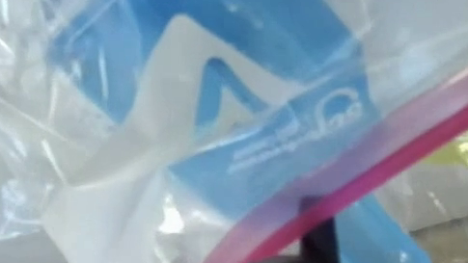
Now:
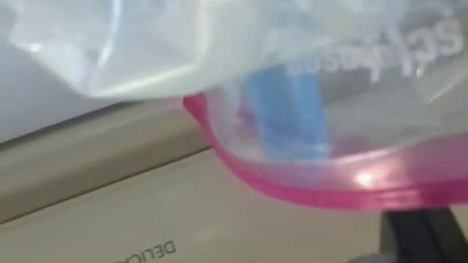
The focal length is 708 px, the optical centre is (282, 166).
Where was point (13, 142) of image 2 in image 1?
out of view
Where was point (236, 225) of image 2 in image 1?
out of view
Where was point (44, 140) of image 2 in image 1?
out of view
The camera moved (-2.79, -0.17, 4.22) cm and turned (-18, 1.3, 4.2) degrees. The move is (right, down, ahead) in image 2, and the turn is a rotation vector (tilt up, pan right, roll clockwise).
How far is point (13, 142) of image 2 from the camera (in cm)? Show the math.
Same point in image 1: out of view, so can't triangulate
Depth by eye ~ 30.0 cm
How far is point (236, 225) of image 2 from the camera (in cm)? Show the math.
Same point in image 1: out of view, so can't triangulate
Depth by eye ~ 31.0 cm
